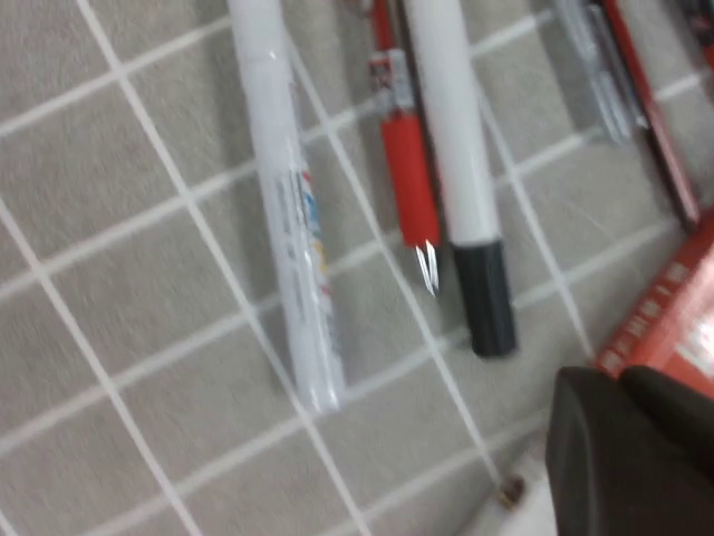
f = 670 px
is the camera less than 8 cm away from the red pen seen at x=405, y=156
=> No
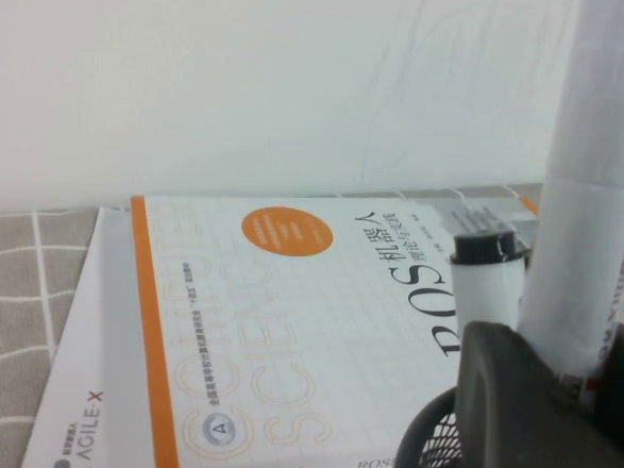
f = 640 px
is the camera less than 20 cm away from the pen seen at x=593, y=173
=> Yes
